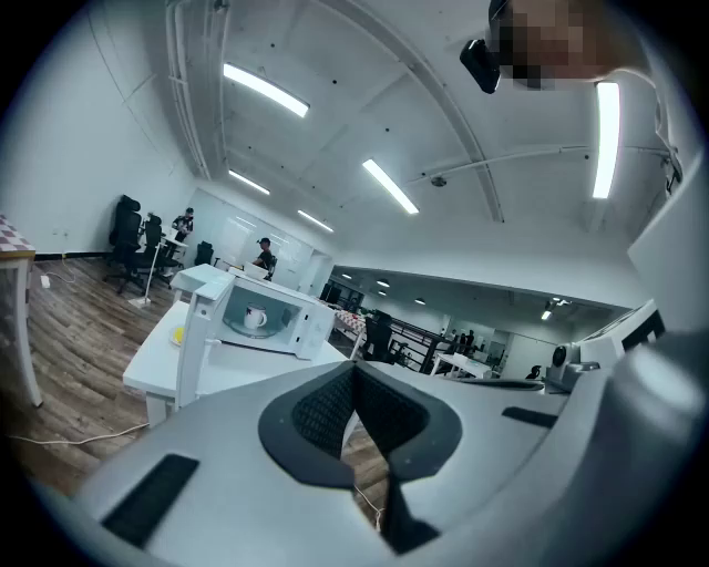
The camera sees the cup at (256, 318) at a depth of 66 centimetres.
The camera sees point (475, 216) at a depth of 306 centimetres.
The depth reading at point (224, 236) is 448 centimetres.
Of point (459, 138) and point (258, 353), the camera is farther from point (459, 138).
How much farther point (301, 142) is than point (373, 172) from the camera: 93 centimetres.
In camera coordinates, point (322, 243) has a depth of 637 centimetres.
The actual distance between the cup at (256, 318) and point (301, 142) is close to 419 centimetres.
